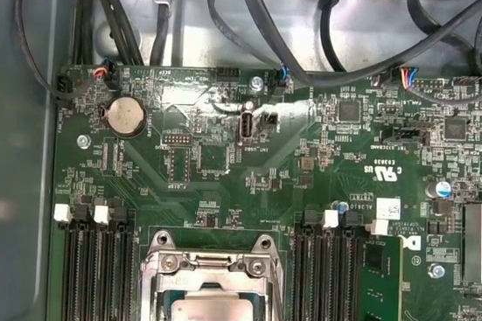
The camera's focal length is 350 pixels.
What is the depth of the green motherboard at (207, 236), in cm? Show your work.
True size: about 22.4 cm
Endpoints: (52, 234), (464, 241)
Size in pixels = sqrt((464 - 52)^2 + (241 - 234)^2) = 412 px
Distance from the camera = focal length * true size / size in pixels = 350 * 22.4 / 412 = 19.0 cm
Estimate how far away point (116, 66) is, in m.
0.193
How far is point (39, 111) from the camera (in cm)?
18.1
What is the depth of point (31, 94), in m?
0.172
